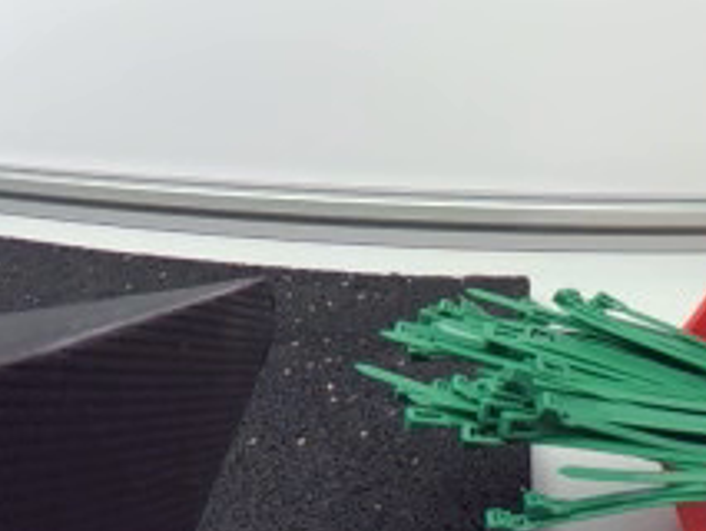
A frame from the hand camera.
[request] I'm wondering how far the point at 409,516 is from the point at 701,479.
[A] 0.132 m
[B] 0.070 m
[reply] A
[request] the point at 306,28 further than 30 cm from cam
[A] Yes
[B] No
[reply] A
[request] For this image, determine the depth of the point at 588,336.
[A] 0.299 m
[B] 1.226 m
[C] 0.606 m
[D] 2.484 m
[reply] A
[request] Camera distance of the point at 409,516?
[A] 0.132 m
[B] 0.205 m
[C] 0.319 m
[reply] C
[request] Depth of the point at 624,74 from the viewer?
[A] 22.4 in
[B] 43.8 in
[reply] A
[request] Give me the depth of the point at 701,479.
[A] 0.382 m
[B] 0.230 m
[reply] B
